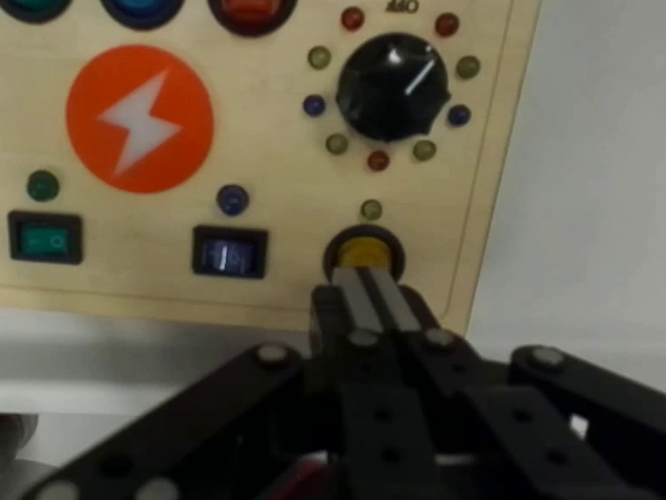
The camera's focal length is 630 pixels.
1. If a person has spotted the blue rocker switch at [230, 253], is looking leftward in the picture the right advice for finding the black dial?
no
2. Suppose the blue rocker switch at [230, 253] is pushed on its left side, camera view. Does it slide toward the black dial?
yes
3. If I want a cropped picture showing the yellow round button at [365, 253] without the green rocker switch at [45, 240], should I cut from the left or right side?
left
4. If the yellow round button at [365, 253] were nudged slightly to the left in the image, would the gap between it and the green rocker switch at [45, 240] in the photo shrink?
yes
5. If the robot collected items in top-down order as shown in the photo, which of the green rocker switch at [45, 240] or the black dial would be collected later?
the green rocker switch
